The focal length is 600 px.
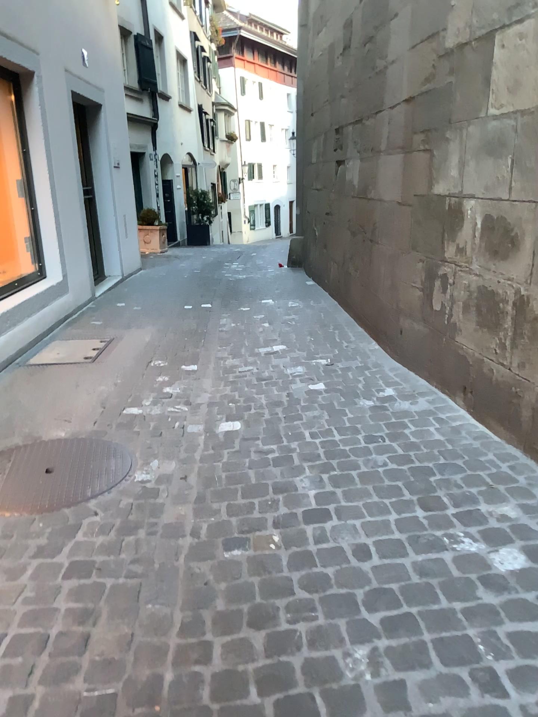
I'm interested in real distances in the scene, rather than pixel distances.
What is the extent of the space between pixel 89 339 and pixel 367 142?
2587mm

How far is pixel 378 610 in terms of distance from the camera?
168 cm

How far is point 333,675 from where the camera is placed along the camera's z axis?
1475 millimetres

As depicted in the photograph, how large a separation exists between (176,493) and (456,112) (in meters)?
2.23

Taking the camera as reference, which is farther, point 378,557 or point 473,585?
point 378,557

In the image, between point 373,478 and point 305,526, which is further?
point 373,478

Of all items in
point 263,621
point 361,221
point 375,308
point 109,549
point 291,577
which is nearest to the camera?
point 263,621

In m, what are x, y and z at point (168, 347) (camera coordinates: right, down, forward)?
(-0.74, -0.02, 4.42)

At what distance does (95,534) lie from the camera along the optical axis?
2.12 m

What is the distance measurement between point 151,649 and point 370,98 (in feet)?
13.1

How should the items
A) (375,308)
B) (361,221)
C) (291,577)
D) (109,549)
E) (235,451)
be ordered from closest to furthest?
(291,577), (109,549), (235,451), (375,308), (361,221)

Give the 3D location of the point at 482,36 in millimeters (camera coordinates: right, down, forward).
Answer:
(953, -1399, 2668)

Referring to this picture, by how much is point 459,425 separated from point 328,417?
63 cm

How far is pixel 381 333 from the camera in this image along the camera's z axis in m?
4.25

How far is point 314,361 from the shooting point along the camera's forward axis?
3910mm

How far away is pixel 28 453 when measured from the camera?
2.77 metres

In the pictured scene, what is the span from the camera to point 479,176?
2.74m

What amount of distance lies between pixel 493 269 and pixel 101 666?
2170mm

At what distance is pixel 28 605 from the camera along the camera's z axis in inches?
70.0

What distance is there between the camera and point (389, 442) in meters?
2.68

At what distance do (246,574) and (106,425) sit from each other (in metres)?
1.46

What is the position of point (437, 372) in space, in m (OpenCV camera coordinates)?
(0.93, 0.12, 3.28)

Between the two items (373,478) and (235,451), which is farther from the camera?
(235,451)
